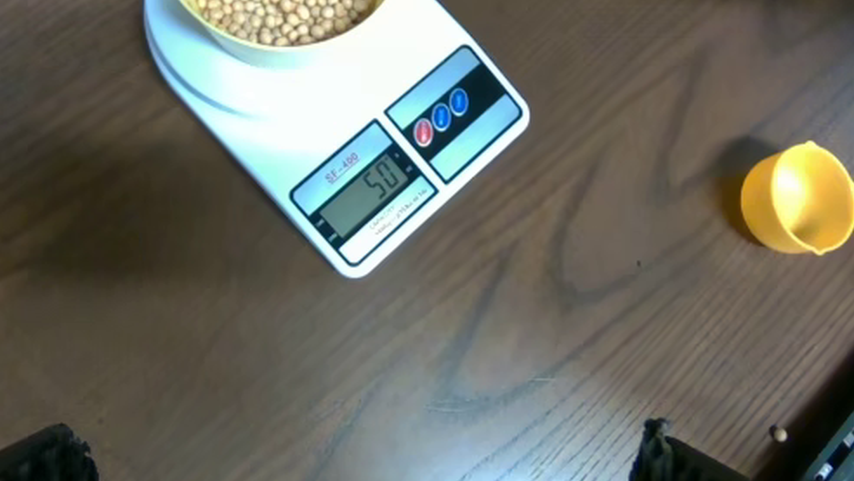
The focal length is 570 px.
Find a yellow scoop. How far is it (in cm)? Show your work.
Location: (806, 204)
Edge pixels: (811, 143), (841, 245)
Size in the image = √((841 − 811)² + (245 − 143)²) = 106 px
Real size ≈ 6.3 cm
Depth = focal length × real size ÷ size in the image = 570 × 6.3 ÷ 106 = 33.9 cm
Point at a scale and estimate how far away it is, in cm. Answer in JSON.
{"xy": [363, 131], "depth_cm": 32.1}
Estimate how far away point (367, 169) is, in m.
0.321
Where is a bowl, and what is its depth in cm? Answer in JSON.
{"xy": [254, 52], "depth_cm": 27.0}
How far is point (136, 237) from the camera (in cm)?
32.3
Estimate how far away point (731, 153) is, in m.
0.366
